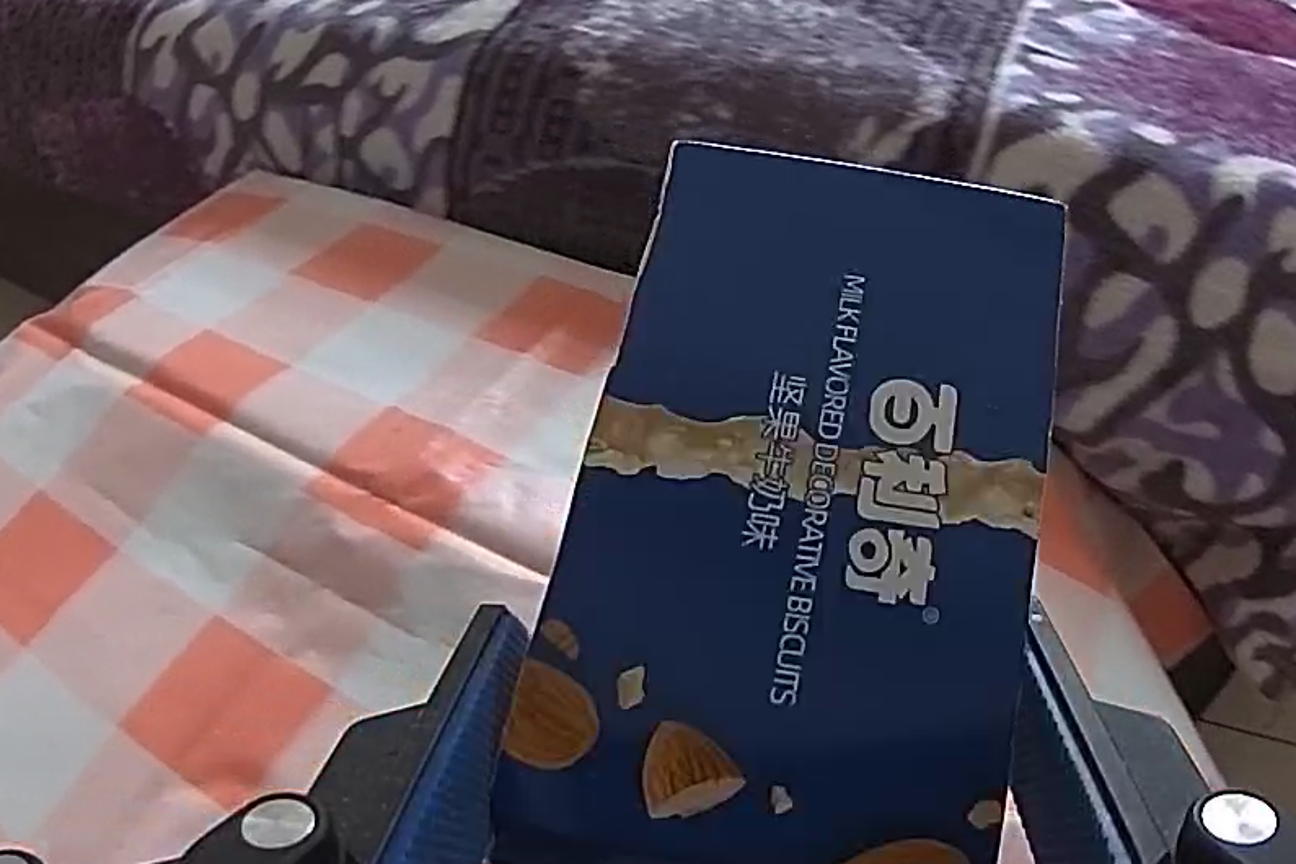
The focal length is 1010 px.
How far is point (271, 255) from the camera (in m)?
0.46
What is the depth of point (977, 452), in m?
0.11
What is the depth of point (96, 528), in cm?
32.2
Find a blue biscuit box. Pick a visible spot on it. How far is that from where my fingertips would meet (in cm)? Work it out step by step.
Where the fingertips would meet: pixel (758, 642), depth ~ 13.1 cm
Blue biscuit box: pixel (765, 695), depth ~ 10.2 cm
Forward = object depth - fingertip depth = 10.2 - 13.1 = -2.9 cm
Right of the fingertips ~ 0.1 cm
Down from the fingertips ~ -0.2 cm
Straight-line distance = sqrt(forward**2 + right**2 + down**2) = sqrt((-2.9)**2 + 0.1**2 + (-0.2)**2) = 2.9 cm
